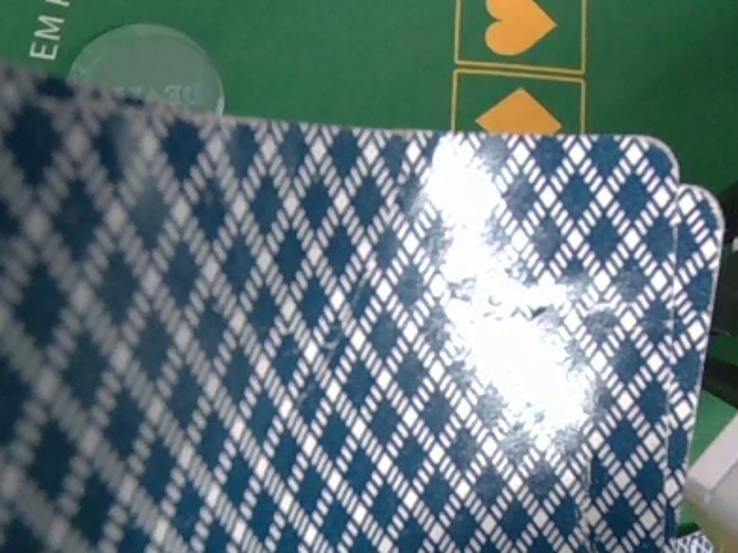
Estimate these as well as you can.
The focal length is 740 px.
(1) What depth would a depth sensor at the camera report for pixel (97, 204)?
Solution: around 4.5 centimetres
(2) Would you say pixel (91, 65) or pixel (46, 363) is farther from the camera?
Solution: pixel (91, 65)
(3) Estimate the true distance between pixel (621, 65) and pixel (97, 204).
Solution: around 30.3 centimetres
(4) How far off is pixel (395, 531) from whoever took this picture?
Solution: around 5.9 centimetres
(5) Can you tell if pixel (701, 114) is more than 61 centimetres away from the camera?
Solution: no
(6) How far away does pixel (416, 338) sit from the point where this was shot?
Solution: around 5.8 centimetres
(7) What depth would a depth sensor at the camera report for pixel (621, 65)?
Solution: around 30.7 centimetres
